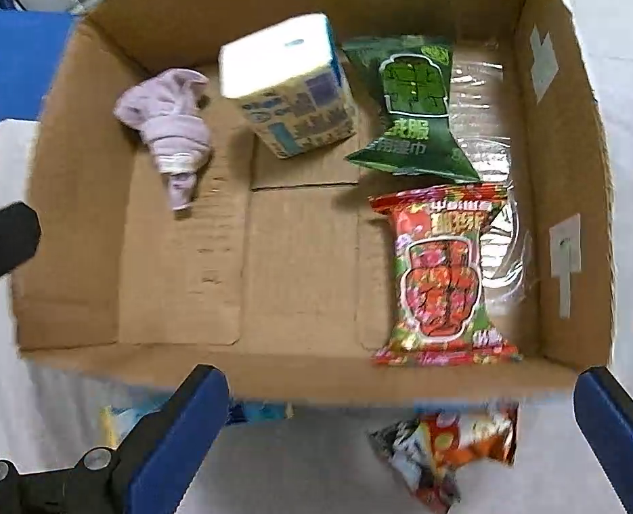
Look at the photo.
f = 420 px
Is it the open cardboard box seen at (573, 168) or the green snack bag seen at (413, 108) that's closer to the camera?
It's the open cardboard box.
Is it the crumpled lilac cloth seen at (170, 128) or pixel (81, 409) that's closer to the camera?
It's the crumpled lilac cloth seen at (170, 128).
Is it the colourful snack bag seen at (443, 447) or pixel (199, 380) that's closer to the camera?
It's pixel (199, 380).
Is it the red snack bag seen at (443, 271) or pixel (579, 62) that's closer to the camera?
It's pixel (579, 62).
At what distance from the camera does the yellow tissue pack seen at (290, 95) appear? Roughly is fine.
I'd say 21 centimeters.
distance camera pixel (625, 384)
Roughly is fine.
I'd estimate 21 centimeters.
